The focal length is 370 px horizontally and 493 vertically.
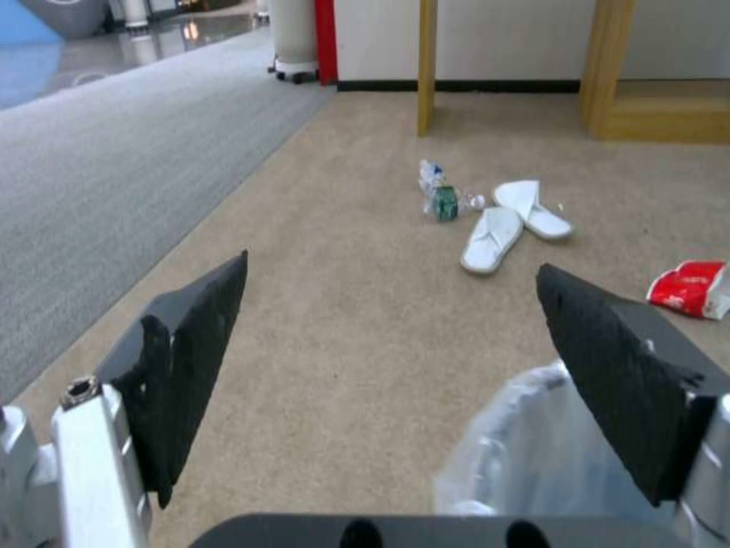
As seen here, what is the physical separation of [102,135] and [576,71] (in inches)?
90.18

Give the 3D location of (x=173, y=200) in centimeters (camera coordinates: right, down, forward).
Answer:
(-62.6, -18.3, 118.0)

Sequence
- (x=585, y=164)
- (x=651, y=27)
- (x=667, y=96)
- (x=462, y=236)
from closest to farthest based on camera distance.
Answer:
(x=462, y=236), (x=585, y=164), (x=667, y=96), (x=651, y=27)

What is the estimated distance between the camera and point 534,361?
617mm

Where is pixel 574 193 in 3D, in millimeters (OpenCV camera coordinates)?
(574, -172, 1026)

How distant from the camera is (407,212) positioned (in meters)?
1.01

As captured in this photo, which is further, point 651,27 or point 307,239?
point 651,27

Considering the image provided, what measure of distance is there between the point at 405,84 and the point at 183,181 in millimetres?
1192

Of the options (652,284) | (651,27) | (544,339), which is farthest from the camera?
(651,27)

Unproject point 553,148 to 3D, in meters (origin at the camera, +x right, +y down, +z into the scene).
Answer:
(0.639, -0.332, 1.273)

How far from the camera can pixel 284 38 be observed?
2.18 m

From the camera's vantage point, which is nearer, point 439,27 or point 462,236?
point 462,236

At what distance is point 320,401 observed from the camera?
59.0 cm

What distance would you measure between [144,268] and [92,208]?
1.490ft

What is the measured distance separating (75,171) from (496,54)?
1.89m

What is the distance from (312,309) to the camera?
2.465 ft

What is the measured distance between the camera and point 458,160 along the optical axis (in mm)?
1241

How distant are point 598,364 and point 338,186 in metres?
1.09

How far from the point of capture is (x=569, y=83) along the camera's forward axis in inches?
69.29

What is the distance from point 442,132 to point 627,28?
0.63 metres

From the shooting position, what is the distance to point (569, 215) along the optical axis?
0.94 metres

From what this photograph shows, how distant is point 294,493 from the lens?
0.49 m

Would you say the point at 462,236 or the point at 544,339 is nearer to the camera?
the point at 544,339
